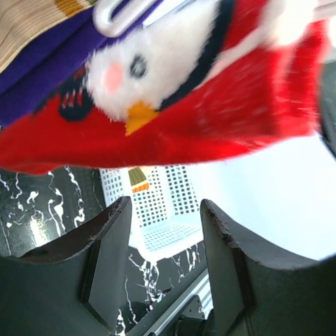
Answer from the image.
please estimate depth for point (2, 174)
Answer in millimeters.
About 390 millimeters.
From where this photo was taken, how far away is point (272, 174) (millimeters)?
About 735 millimeters.
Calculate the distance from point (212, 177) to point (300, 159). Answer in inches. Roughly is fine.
About 10 inches.
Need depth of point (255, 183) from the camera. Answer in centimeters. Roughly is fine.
About 76 centimeters.
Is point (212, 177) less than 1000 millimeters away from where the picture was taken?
Yep.
